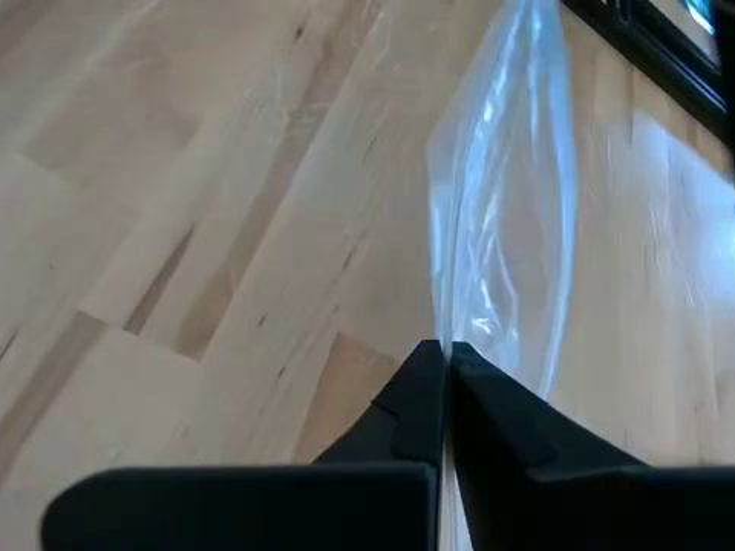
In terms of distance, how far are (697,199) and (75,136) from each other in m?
0.44

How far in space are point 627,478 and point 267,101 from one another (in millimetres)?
229

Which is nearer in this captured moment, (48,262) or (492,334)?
(48,262)

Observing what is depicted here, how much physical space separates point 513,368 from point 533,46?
0.25 metres

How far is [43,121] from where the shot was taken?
0.18 metres

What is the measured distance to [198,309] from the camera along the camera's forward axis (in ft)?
0.61

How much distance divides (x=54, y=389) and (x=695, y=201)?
44.9cm

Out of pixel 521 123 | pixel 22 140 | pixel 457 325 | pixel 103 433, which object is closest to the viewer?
pixel 103 433

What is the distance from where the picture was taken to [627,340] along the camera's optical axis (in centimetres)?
29.1

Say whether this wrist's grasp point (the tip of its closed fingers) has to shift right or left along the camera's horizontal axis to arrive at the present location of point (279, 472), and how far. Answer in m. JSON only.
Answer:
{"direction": "left", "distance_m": 0.024}

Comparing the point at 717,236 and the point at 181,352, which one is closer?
the point at 181,352

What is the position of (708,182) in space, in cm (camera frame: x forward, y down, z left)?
(41.6, -8.2, -30.1)

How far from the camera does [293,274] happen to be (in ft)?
0.68

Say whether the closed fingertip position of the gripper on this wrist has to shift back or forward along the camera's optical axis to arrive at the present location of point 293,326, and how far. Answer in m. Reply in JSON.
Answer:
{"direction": "forward", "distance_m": 0.091}

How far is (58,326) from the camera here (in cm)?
16.4

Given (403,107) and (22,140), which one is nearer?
(22,140)

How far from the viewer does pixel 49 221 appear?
174mm

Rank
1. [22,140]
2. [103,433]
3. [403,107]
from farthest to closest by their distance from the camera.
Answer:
[403,107], [22,140], [103,433]

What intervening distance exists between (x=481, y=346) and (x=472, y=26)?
225mm

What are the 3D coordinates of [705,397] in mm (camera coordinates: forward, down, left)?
(306, 79, -220)

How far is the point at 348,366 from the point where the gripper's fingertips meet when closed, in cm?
10.0

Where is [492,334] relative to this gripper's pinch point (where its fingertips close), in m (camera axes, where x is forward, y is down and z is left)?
(0.136, 0.010, -0.045)

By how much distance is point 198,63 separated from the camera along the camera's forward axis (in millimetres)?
223

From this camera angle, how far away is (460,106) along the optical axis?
296mm

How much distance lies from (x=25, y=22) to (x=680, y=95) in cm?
49.1

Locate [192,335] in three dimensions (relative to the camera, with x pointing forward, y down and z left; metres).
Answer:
(0.181, 0.022, 0.062)

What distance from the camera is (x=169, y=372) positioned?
17.3cm
